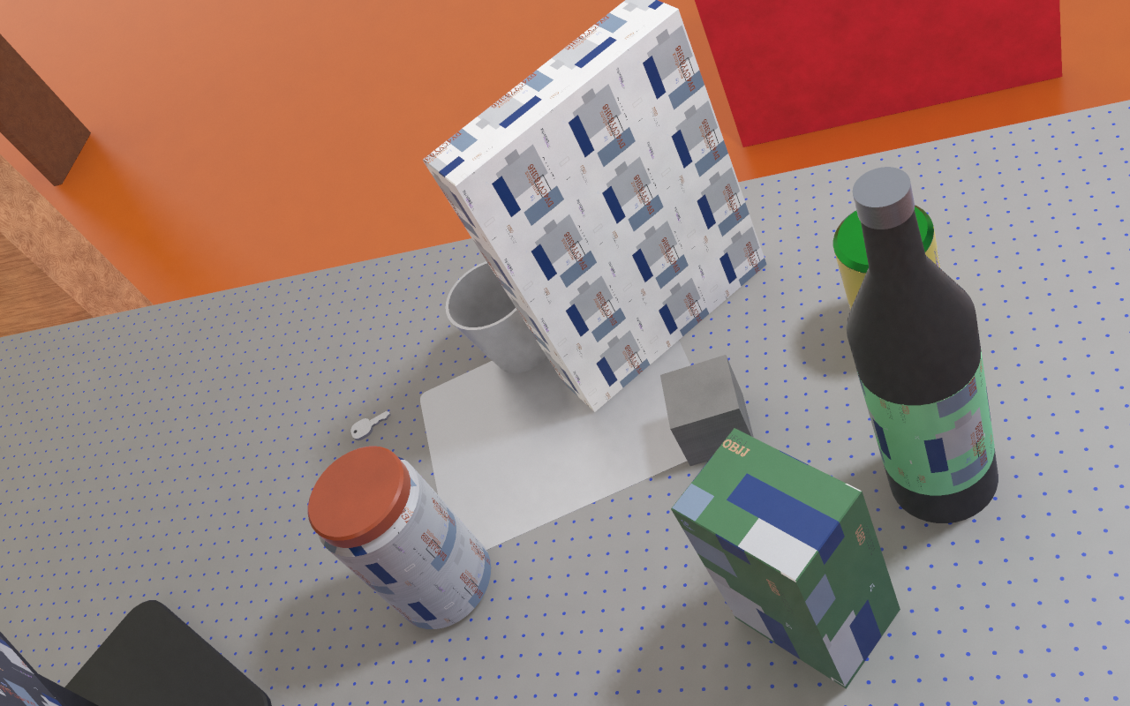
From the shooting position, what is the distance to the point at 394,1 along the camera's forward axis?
3.523 meters

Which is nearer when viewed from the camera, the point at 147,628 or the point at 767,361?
the point at 767,361

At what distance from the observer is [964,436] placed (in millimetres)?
677

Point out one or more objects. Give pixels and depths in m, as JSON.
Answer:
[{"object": "bottle", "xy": [919, 363], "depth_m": 0.617}]

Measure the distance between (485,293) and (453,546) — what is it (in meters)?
0.281

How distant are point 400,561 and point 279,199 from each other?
244.2 cm

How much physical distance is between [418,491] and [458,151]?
25.0cm

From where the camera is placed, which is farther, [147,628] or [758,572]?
[147,628]

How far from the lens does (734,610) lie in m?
0.752

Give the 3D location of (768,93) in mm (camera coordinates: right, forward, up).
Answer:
(444, 2301, 566)

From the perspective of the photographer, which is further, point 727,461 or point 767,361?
point 767,361

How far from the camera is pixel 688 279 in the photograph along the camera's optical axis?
91.7 cm

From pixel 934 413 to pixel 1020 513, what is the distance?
5.72 inches

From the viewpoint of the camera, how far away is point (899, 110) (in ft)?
7.550

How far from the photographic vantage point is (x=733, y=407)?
815mm

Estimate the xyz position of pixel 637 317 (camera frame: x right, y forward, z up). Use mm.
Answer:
(63, 906, 31)

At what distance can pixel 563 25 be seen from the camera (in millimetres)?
3040

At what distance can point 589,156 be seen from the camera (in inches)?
31.03
